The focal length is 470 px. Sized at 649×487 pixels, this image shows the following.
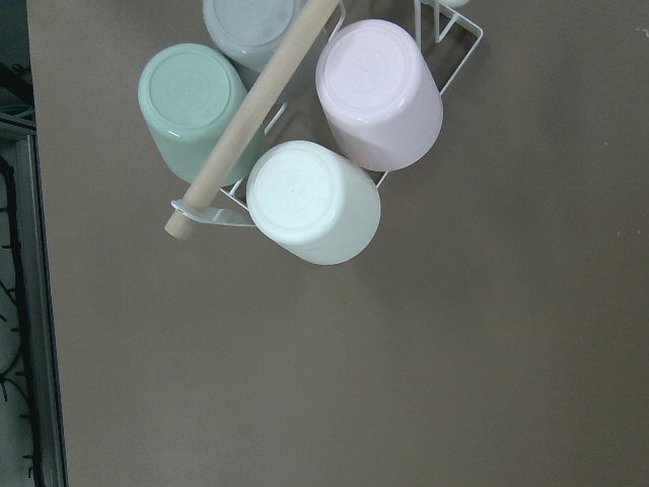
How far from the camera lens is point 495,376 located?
400 mm

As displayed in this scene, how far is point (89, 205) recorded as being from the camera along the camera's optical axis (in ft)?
1.45

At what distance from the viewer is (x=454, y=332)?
0.40m

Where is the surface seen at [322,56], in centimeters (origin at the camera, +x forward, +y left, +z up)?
(25.1, 0.1, 10.1)

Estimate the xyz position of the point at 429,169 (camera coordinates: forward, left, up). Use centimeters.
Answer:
(40.0, -8.9, 6.5)

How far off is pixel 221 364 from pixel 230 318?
1.73 inches

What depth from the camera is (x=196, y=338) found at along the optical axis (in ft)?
1.42

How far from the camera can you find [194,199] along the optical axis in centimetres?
24.5

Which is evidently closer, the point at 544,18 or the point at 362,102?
the point at 362,102

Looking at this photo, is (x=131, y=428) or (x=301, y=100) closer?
(x=301, y=100)

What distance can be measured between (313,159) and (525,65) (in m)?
0.24

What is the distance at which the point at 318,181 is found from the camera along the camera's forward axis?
0.818 ft

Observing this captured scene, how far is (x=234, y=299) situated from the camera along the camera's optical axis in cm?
42.7

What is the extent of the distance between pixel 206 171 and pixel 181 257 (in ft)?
0.68

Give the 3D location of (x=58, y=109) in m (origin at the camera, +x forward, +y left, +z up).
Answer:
(0.441, 0.250, 0.129)

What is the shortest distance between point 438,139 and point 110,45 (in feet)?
1.02

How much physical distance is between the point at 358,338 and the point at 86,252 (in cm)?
26.6

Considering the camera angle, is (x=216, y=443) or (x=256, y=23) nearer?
(x=256, y=23)

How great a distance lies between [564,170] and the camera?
386mm

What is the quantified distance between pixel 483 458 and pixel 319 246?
26.9 centimetres

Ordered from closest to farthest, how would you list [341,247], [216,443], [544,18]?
1. [341,247]
2. [544,18]
3. [216,443]

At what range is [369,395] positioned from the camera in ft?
1.36

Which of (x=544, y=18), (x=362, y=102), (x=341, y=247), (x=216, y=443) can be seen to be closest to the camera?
(x=362, y=102)
